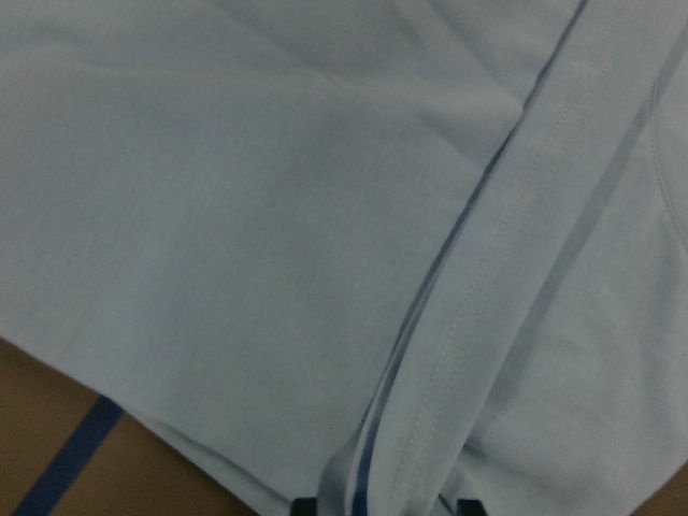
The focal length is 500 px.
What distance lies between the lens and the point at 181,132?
0.605 ft

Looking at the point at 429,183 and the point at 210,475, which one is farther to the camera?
the point at 429,183

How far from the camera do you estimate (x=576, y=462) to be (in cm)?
18.3

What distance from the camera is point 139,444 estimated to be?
0.169 m

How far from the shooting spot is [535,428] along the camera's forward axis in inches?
7.23

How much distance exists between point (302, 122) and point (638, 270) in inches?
5.68

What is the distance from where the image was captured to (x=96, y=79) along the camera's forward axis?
0.602 feet

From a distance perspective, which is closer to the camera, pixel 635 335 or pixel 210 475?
pixel 210 475

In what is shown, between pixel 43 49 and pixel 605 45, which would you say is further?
pixel 605 45

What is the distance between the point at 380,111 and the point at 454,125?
0.099 feet

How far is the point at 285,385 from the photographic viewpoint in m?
0.177

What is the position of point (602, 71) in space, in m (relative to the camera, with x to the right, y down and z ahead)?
(0.108, -0.077, 0.208)

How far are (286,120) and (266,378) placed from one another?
9.6cm

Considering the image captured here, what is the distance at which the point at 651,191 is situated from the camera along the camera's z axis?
202 mm

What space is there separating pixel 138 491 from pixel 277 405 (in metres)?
0.054

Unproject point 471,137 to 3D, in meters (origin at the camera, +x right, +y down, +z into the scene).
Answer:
(0.050, -0.047, 0.197)

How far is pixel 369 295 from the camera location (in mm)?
184

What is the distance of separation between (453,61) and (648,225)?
0.337ft

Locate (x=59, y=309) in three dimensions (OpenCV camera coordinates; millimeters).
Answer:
(-99, 18, 171)

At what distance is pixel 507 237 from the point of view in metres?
0.193

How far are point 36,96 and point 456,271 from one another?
0.550 feet
